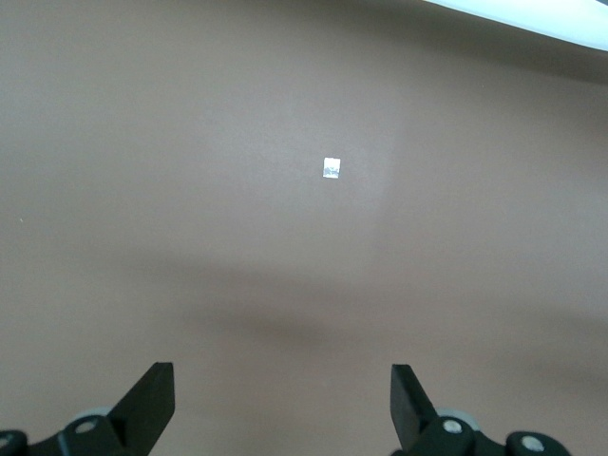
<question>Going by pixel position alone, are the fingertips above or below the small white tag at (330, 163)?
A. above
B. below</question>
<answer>B.</answer>
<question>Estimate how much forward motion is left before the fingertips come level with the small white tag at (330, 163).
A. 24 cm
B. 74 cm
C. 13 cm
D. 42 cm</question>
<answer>D.</answer>
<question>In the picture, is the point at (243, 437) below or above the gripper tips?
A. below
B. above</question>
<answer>A.</answer>
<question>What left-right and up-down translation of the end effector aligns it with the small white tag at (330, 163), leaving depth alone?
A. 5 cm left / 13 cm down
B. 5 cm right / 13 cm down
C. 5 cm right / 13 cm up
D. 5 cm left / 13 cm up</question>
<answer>C.</answer>
